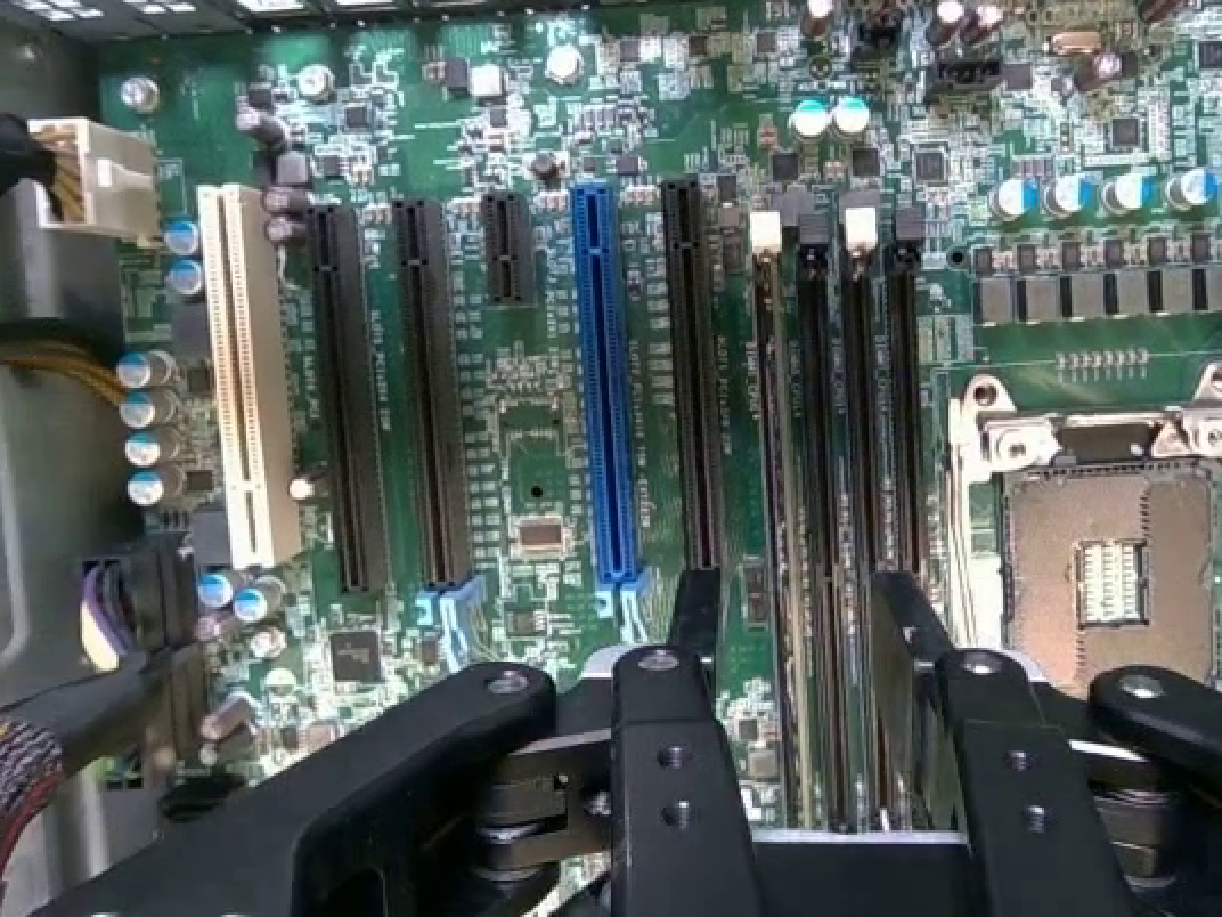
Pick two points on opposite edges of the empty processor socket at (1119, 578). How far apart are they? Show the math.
Actual size ≈ 4.7 cm
Edges: (1013, 582), (1212, 576)
Apparent size = √((1212 − 1013)² + (582 − 576)²) = 199 px
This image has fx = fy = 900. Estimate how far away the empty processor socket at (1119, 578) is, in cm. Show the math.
Distance = focal length × actual size ÷ apparent size = 900 × 4.7 ÷ 199 = 21.3 cm
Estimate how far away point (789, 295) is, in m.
0.208
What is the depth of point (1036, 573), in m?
0.212
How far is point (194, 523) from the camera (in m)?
0.211
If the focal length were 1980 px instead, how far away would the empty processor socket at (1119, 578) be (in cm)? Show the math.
Distance = focal length × actual size ÷ apparent size = 1980 × 4.7 ÷ 199 = 46.8 cm
